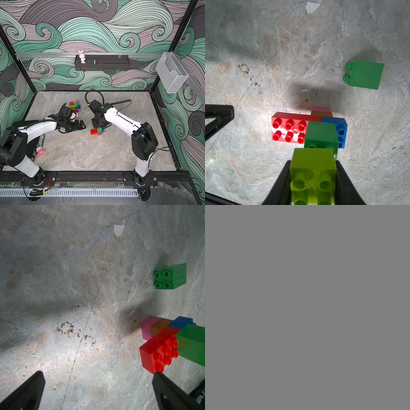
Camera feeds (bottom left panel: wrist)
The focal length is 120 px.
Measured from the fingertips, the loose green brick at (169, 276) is 17.2cm away.
